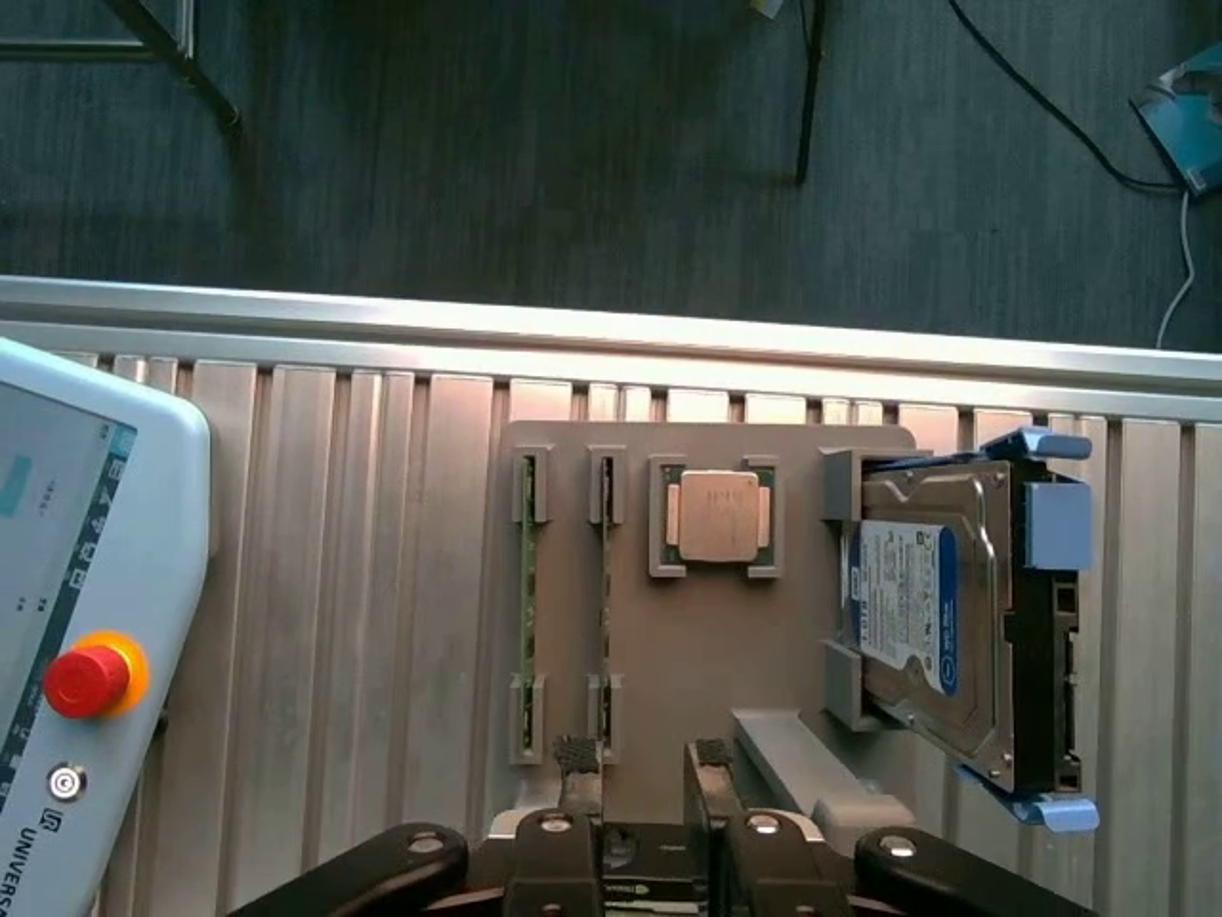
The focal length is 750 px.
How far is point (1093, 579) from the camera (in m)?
0.388
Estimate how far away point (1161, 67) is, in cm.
133.6
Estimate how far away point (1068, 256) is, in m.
1.292
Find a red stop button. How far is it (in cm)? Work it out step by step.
Location: (86, 679)
Edge pixels: (87, 646), (87, 717)
Apparent size = 717 - 646 = 71 px
Actual size ≈ 2.9 cm
Depth = focal length · actual size / apparent size = 750 · 2.9 / 71 = 30.6 cm
